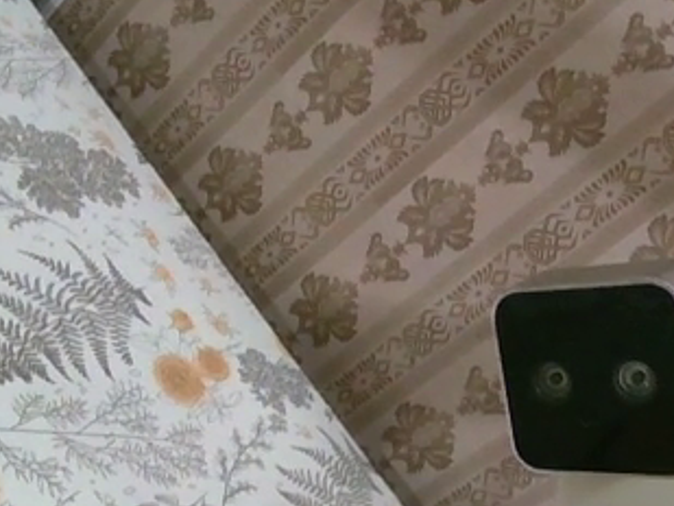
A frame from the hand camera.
- camera-to-point column 162, row 18 distance: 79.3 centimeters
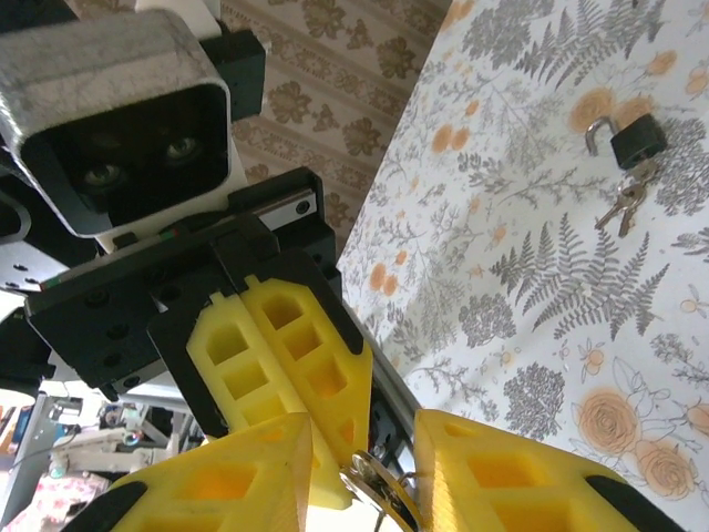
- camera-to-point column 623, row 91 distance: 34.6 centimeters
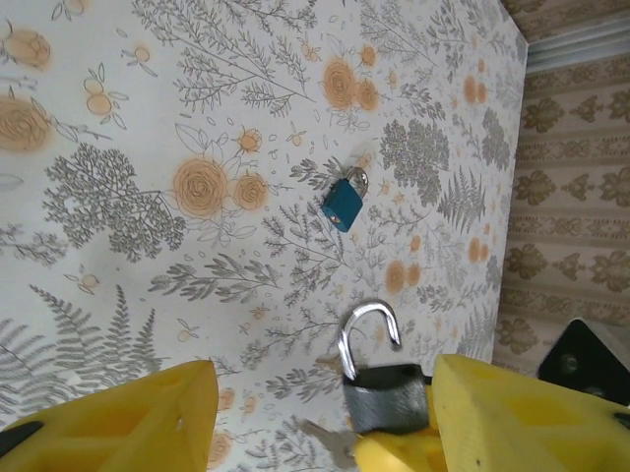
- camera-to-point column 35, row 419 distance: 6.7 centimeters
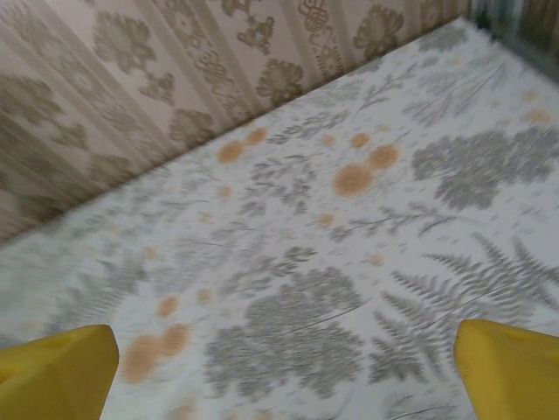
- camera-to-point column 26, row 255 distance: 51.5 centimeters
